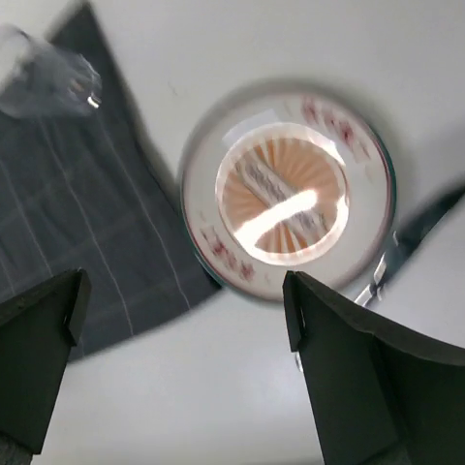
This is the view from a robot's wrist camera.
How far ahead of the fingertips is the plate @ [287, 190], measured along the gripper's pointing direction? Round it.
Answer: 0.17 m
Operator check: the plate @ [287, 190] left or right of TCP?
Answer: right
